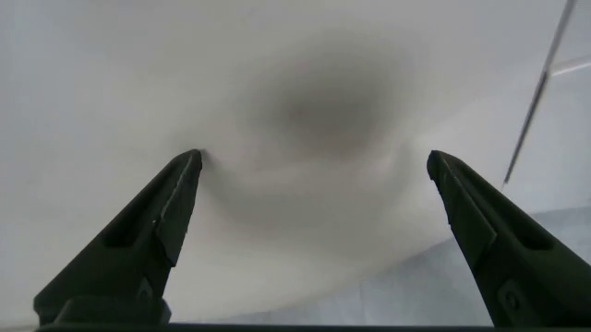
Find the distance between the surface at (460, 301) and the camera.
=> 0.596 metres.
How far does the camera sit from the surface at (578, 238)?
=> The camera is 0.540 metres from the surface at (578, 238).
For this photo, is the surface at (517, 120) or the surface at (481, 67) closer to the camera?
=> The surface at (481, 67) is closest.
Tell me which of the surface at (511, 160) and the surface at (179, 39) is more distant from the lens.
=> The surface at (511, 160) is the more distant one.
From where this photo was taken, how far away is the surface at (184, 41)?
=> The camera is 0.128 metres from the surface at (184, 41).
